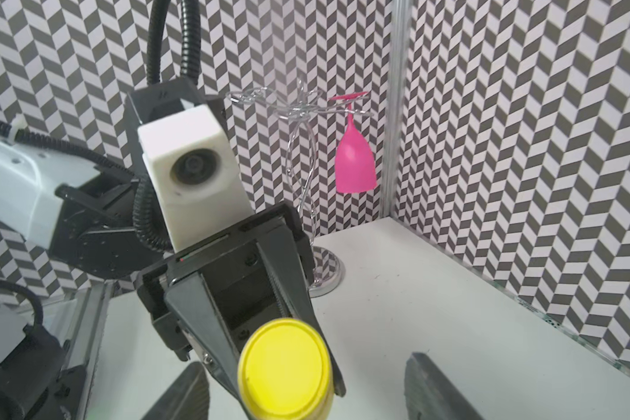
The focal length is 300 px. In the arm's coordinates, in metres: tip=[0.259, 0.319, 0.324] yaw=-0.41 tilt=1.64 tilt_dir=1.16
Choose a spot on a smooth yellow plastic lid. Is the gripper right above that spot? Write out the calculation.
Smooth yellow plastic lid: at (283, 378)
Spot straight below the gripper: (302, 401)
Error right in the picture ~ -0.007 m
Error up in the picture ~ 0.006 m
Picture right, in the arm's axes = (cos(yaw), sin(yaw)) = (cos(-0.41), sin(-0.41)) = (0.917, -0.399)
Picture up, in the arm's axes = (-sin(yaw), cos(yaw)) = (0.399, 0.917)
Move = error right * picture right + error up * picture up = -0.007 * (0.917, -0.399) + 0.006 * (0.399, 0.917) = (-0.004, 0.008) m
Goal = tip + move = (0.259, 0.319) + (-0.004, 0.008) = (0.255, 0.327) m
Distance to move = sqrt((-0.004)**2 + 0.008**2) = 0.009 m
Lined up (within 0.02 m)? 0.009 < 0.02, so yes
